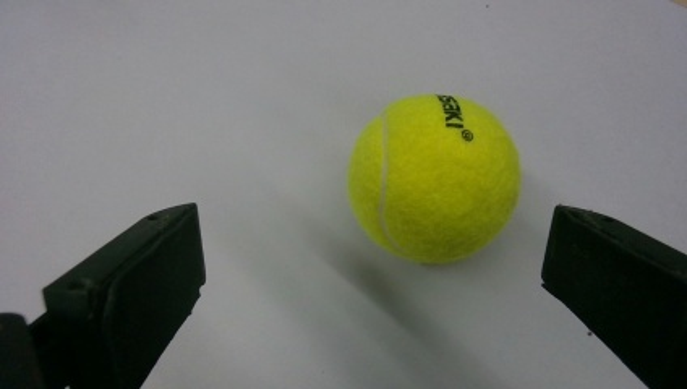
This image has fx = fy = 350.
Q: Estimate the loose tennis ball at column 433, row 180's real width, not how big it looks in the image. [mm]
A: 60 mm
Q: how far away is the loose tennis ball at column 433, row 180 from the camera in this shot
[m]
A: 0.11 m
